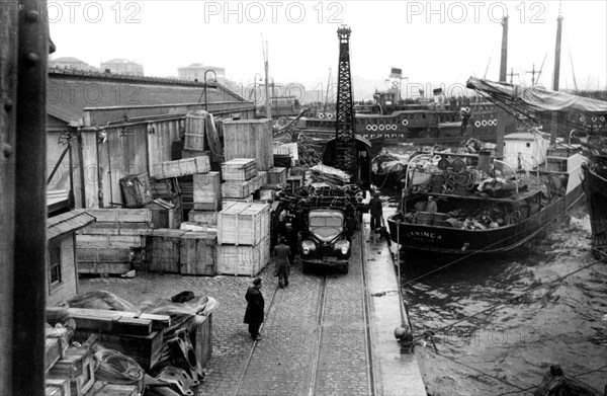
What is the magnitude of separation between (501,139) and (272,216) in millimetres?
24094

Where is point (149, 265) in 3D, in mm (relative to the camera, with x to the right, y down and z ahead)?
(-4596, 2019, 16656)

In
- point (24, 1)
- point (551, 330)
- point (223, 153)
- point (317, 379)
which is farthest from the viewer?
point (223, 153)

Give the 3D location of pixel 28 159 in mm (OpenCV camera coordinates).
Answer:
(-1439, -201, 2930)

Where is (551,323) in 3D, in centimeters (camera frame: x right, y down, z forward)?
(741, 374, 1669)

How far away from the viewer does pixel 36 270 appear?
301cm

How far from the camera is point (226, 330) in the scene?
1271cm

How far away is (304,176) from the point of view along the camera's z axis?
24625mm

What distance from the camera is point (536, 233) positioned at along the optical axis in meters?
25.1

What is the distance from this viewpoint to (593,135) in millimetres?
26453

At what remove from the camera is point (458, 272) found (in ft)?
71.8

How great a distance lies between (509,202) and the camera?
23.0m

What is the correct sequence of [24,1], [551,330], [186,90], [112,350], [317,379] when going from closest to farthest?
1. [24,1]
2. [112,350]
3. [317,379]
4. [551,330]
5. [186,90]

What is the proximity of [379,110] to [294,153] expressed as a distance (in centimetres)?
3698

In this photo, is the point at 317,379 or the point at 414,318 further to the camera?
the point at 414,318

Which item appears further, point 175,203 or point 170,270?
point 175,203

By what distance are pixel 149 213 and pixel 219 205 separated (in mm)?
3530

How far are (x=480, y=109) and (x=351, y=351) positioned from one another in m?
67.9

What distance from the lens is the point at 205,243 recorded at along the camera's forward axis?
16.3 m

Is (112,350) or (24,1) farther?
(112,350)

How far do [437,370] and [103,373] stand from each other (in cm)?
794

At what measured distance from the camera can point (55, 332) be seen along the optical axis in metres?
7.20

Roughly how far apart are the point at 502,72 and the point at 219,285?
3244cm
